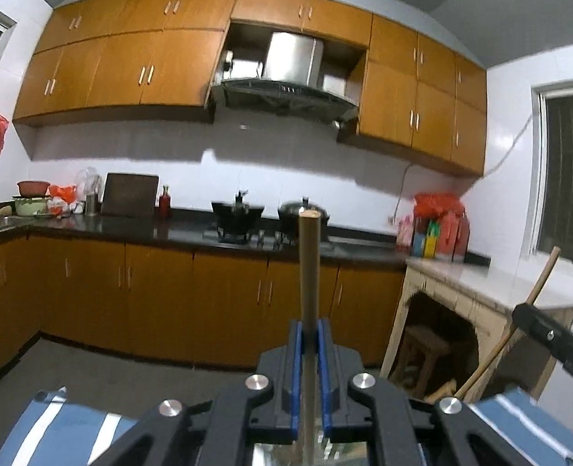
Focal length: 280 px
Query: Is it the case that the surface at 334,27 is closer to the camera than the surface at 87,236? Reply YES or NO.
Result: NO.
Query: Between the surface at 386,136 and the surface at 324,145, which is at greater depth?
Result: The surface at 324,145.
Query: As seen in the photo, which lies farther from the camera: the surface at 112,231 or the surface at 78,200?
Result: The surface at 78,200.
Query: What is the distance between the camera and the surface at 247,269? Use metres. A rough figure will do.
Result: Around 1.4 m.
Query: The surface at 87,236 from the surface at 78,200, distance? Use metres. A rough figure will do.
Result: Around 0.7 m.
